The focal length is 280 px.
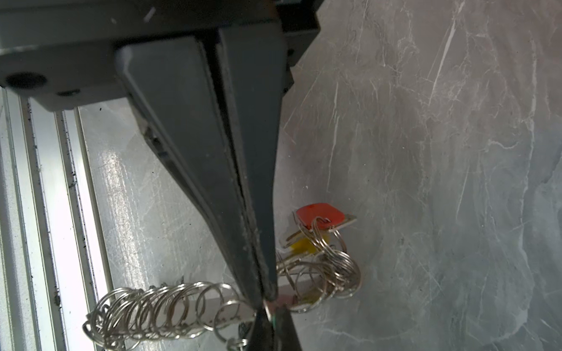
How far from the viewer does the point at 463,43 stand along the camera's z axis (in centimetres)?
37.4

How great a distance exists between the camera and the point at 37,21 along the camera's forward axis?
5.9cm

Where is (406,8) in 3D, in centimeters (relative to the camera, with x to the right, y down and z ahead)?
(16.6, -21.0, 37.4)

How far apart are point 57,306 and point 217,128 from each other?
274mm

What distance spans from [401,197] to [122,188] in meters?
0.289

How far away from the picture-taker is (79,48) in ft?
0.211

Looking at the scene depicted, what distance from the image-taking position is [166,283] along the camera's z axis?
10.38 inches

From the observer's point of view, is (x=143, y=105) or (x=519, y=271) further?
(x=519, y=271)

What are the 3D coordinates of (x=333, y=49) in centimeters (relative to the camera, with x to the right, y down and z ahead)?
(6.3, -14.5, 34.3)

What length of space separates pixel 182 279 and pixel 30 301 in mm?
127

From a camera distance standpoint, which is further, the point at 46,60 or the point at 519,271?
the point at 519,271

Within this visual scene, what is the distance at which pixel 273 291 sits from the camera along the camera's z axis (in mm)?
95

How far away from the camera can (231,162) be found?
0.084 metres

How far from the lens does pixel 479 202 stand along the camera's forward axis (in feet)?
1.079

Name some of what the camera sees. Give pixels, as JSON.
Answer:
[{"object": "yellow tag", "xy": [305, 244]}, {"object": "red tag", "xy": [321, 211]}]

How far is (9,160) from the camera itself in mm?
265

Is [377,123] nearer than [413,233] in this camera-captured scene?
No

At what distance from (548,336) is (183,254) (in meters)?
0.377
